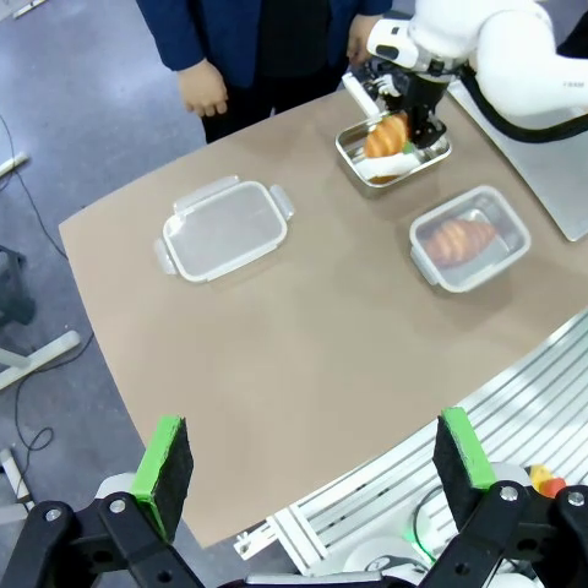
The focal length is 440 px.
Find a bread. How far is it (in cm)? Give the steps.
Position in the image: (458, 239)
Endpoints: (444, 222), (474, 258)
Apparent size = √((474 - 444)² + (258 - 222)²) = 47 px
Real size ≈ 7.8 cm
Depth = focal length · real size / apparent size = 440 · 7.8 / 47 = 73.0 cm
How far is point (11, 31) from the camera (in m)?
2.04
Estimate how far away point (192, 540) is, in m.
1.34
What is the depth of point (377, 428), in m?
0.63
